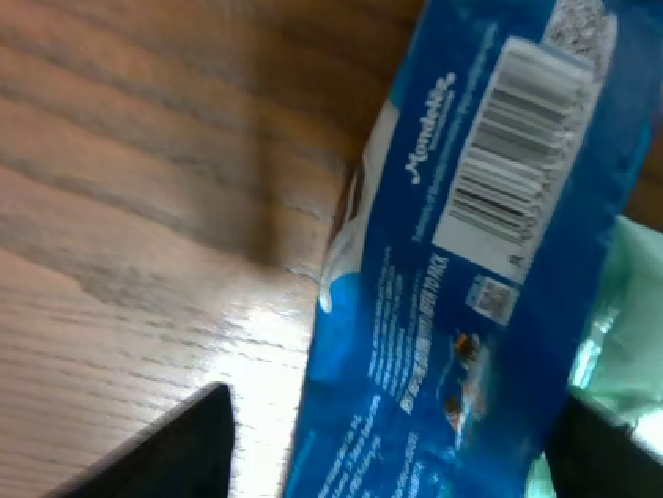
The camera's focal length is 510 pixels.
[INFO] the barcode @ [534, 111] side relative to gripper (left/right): Right
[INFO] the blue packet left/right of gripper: Right
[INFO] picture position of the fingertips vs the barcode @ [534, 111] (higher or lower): Lower
